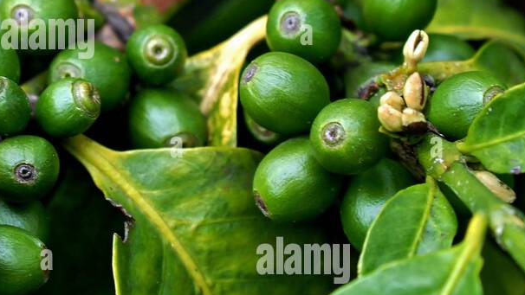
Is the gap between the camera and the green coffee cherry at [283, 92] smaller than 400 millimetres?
Yes.
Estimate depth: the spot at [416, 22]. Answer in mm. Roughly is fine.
240 millimetres.
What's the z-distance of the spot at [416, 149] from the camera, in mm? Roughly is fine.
225 millimetres.
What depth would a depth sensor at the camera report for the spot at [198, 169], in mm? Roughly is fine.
231 millimetres.
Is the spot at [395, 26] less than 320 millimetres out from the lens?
Yes.
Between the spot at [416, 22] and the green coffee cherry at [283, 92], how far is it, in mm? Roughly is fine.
29 millimetres.
